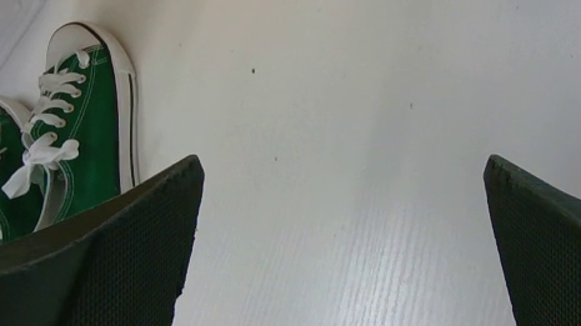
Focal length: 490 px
Would it be wrong to say the green sneaker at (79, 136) is in the right half of the picture?
yes

Which image half, right or left, should the arm drop a lid in so it is on the other side from the green sneaker?
right

